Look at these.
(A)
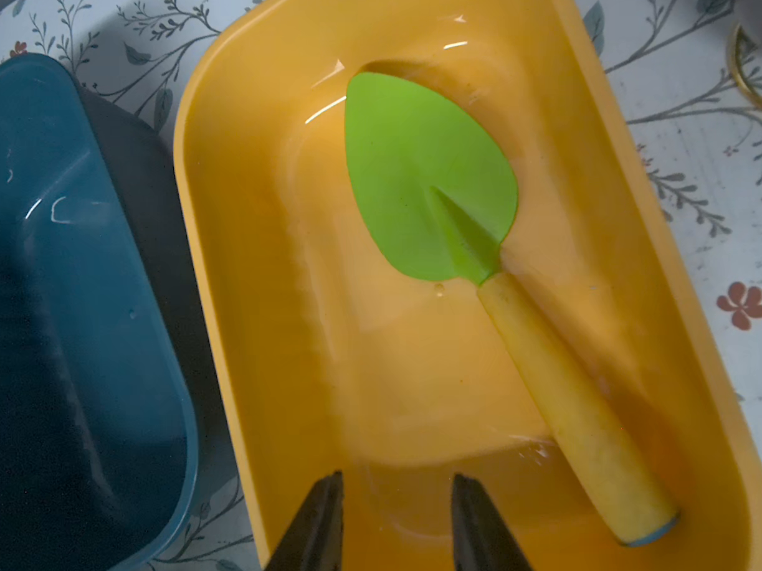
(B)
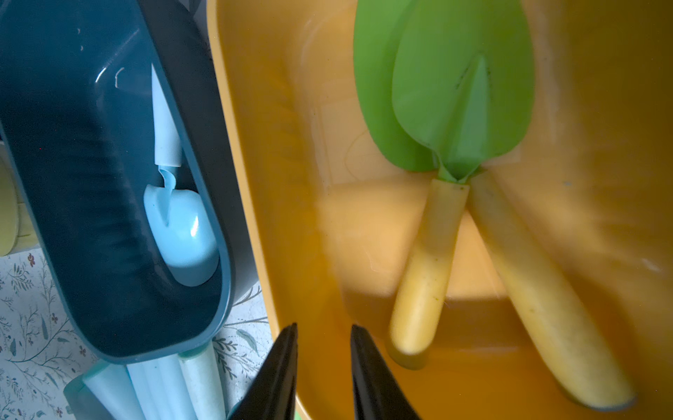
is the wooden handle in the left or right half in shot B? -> Right
